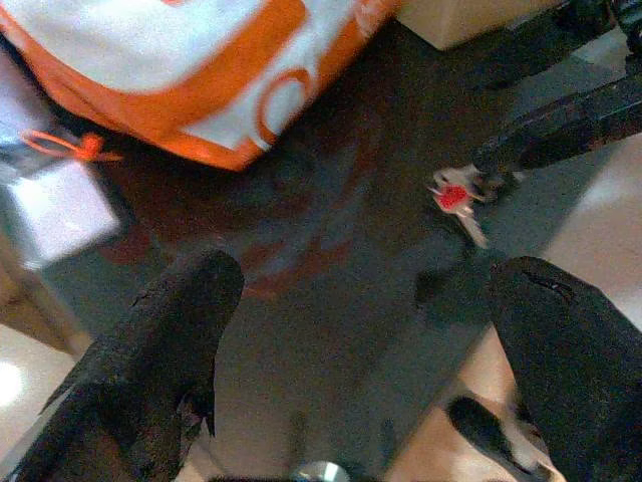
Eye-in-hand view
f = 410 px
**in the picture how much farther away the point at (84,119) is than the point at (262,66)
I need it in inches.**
2.7 inches.

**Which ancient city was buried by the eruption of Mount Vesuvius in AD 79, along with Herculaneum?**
The city of Pompeii was buried by that eruption.

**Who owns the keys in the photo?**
The photo can't show who owns the keys.

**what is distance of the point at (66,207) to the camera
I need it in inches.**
11.3 inches.

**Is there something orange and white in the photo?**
Yes, there is.

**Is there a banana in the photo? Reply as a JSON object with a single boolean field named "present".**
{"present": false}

